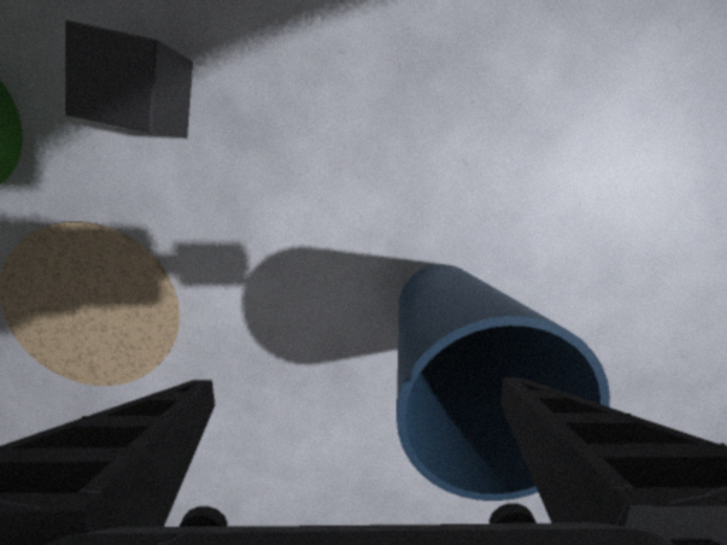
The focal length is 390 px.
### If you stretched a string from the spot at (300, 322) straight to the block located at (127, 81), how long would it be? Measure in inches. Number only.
5.7

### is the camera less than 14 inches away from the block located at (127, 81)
yes

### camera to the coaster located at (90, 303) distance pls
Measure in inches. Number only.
8.8

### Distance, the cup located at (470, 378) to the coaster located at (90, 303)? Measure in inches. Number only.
8.5

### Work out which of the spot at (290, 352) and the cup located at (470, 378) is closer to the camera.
cup located at (470, 378)

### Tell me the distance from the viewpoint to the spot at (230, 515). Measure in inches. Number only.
10.6

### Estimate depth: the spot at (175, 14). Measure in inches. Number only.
7.4

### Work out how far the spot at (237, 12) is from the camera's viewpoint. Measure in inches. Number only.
7.4

